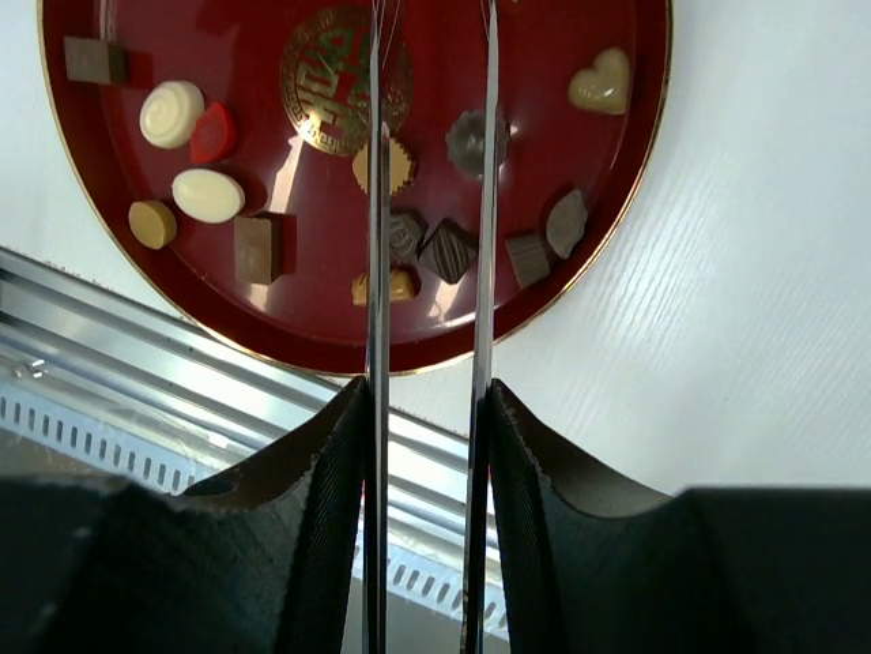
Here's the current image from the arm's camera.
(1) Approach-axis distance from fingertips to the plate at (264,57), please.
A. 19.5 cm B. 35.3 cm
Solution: A. 19.5 cm
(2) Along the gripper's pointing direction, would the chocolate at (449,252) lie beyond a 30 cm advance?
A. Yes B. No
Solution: B. No
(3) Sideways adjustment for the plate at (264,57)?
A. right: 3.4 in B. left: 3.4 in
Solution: B. left: 3.4 in
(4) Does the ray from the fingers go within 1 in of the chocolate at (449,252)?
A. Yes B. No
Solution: B. No
